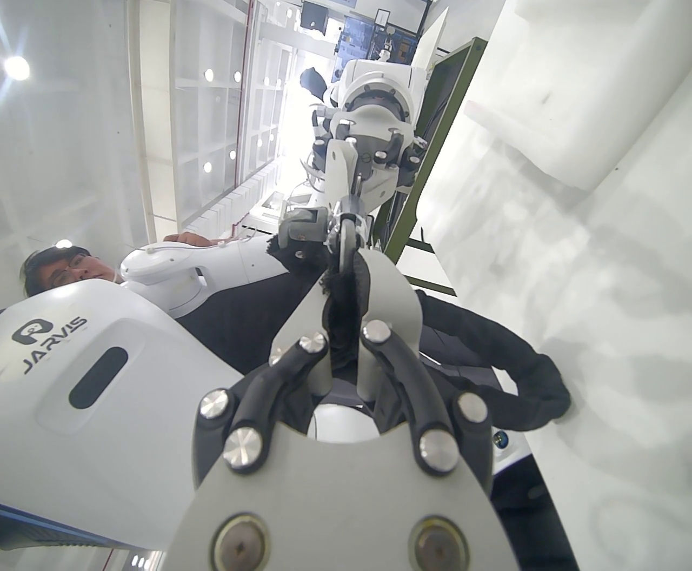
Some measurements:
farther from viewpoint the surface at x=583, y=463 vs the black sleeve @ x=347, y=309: The surface at x=583, y=463.
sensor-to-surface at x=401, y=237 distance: 81.0 cm.
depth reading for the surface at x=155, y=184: 399.2 cm.
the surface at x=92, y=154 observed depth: 309.3 cm.
